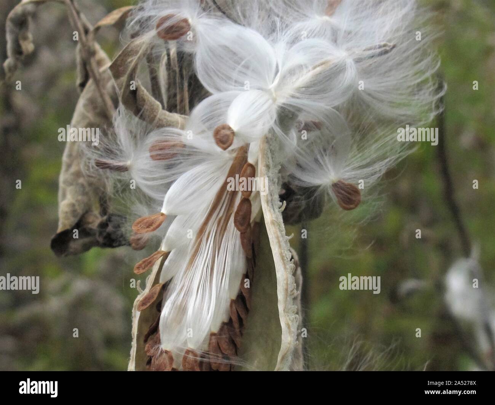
Of the thin dark stem at pixel (450, 184) and the brown flat seed at pixel (164, 149), the one farther from the camera is the thin dark stem.
The distance from the camera to the seed with attached floss at pixel (247, 177) is 20 centimeters.
Straight-line distance, the brown flat seed at pixel (164, 149) to the seed with attached floss at pixel (247, 177): 2 centimeters.
